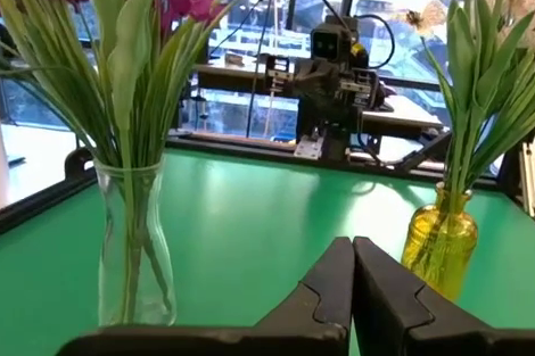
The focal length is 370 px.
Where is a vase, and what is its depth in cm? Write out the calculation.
Location: (441, 246)
Edges: (409, 229), (473, 250)
Apparent size = sqrt((473 - 409)^2 + (250 - 229)^2) = 67 px
Real size: about 5.9 cm
Depth = focal length * real size / apparent size = 370 * 5.9 / 67 = 32.6 cm
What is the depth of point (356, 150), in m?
0.83
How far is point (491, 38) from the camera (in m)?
0.25
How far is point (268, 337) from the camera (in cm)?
3.6
